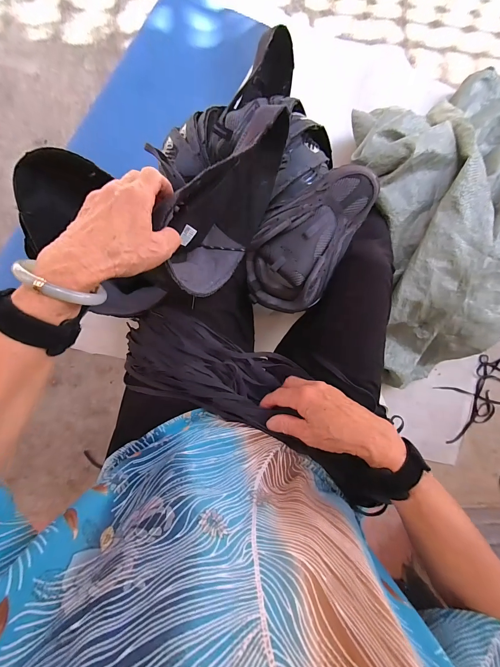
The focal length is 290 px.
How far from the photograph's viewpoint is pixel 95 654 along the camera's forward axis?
15.4cm

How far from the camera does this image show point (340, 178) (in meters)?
0.43

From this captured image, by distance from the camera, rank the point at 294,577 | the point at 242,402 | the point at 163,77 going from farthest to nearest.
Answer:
the point at 163,77, the point at 242,402, the point at 294,577

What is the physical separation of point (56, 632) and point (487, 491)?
1.10 metres

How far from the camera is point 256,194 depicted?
0.42m

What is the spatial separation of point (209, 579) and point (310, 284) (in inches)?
13.50

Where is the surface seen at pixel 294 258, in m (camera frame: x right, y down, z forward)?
(0.064, -0.106, 0.417)

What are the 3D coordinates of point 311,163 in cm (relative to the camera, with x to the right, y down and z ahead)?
(10.1, -28.3, 48.6)

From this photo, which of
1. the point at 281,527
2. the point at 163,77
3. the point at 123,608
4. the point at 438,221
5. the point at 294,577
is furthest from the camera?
the point at 163,77

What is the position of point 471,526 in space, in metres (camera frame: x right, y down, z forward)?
(0.211, 0.184, 0.279)

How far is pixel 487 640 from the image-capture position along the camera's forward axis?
0.23 m

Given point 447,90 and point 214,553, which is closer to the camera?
point 214,553

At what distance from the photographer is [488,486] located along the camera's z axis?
0.85 meters

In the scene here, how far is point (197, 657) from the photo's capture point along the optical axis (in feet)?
0.50

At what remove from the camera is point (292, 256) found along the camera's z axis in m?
0.42

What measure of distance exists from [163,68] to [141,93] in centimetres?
8.9

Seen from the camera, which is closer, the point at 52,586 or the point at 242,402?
the point at 52,586

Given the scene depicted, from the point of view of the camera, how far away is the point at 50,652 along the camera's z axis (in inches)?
6.11

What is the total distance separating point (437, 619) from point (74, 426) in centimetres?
77.9

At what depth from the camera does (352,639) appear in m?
0.18

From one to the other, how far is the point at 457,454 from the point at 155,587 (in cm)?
93.6

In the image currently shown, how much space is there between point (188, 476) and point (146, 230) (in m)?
0.23
